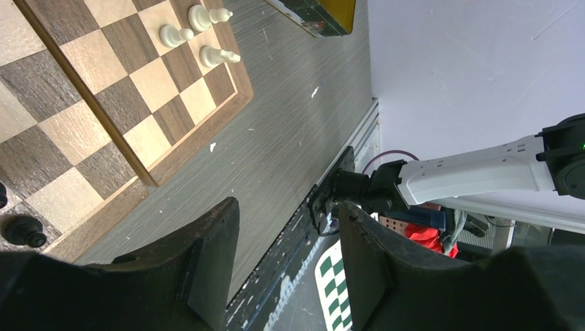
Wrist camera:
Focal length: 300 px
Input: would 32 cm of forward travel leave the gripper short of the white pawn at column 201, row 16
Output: No.
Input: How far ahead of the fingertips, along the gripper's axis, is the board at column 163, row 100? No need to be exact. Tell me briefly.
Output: About 10 cm, forward only.
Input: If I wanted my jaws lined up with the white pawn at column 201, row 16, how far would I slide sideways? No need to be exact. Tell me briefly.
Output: Maybe 7 cm to the left.
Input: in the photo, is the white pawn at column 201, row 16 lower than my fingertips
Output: No.
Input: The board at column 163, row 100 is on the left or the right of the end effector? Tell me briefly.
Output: From what I can see, left.
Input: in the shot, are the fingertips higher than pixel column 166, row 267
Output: Yes.
